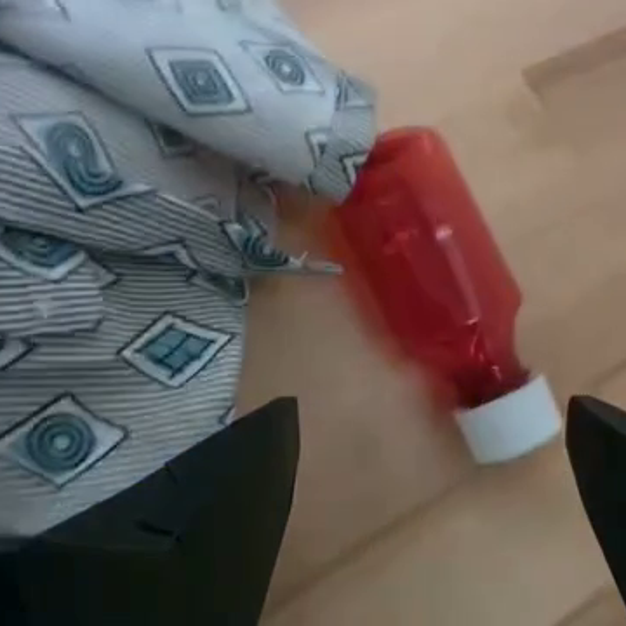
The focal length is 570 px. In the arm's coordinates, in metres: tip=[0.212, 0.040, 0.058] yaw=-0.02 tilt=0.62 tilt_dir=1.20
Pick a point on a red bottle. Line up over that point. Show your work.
Red bottle: at (437, 286)
Spot straight below the gripper: (366, 429)
Gap right in the picture ~ 0.018 m
Gap up in the picture ~ 0.042 m
Picture right, in the arm's axes = (cos(yaw), sin(yaw)) = (cos(-0.02), sin(-0.02)) = (1.000, -0.020)
Picture up, in the arm's axes = (-sin(yaw), cos(yaw)) = (0.020, 1.000)
Move = gap right * picture right + gap up * picture up = 0.018 * (1.000, -0.020) + 0.042 * (0.020, 1.000) = (0.019, 0.042) m
New position = tip + move = (0.212, 0.040) + (0.019, 0.042) = (0.231, 0.082) m
Length of the move = sqrt(0.019**2 + 0.042**2) = 0.046 m
Lined up before moving (within 0.02 m)? 0.046 >= 0.02, so no
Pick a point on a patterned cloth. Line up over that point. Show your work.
Patterned cloth: at (51, 207)
Spot straight below the gripper: (366, 429)
Gap right in the picture ~ -0.076 m
Gap up in the picture ~ 0.039 m
Picture right, in the arm's axes = (cos(yaw), sin(yaw)) = (cos(-0.02), sin(-0.02)) = (1.000, -0.020)
Picture up, in the arm's axes = (-sin(yaw), cos(yaw)) = (0.020, 1.000)
Move = gap right * picture right + gap up * picture up = -0.076 * (1.000, -0.020) + 0.039 * (0.020, 1.000) = (-0.075, 0.041) m
New position = tip + move = (0.212, 0.040) + (-0.075, 0.041) = (0.137, 0.081) m
Length of the move = sqrt((-0.075)**2 + 0.041**2) = 0.085 m
Lined up before moving (within 0.02 m)? 0.085 >= 0.02, so no
